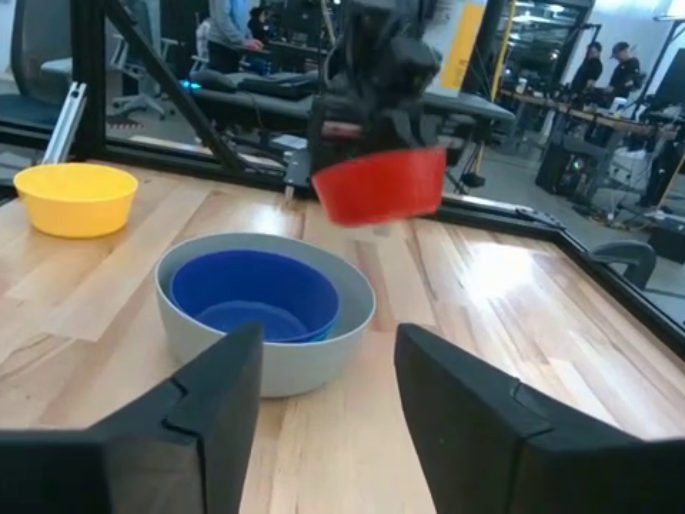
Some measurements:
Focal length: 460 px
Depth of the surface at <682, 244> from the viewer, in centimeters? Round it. roughly 374 cm
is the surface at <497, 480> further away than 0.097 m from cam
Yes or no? no
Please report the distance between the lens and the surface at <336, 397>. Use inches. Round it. roughly 13 in
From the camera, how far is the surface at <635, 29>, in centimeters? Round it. roughly 420 cm
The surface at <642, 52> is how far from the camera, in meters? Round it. roughly 4.20 m
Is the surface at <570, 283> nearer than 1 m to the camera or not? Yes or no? yes
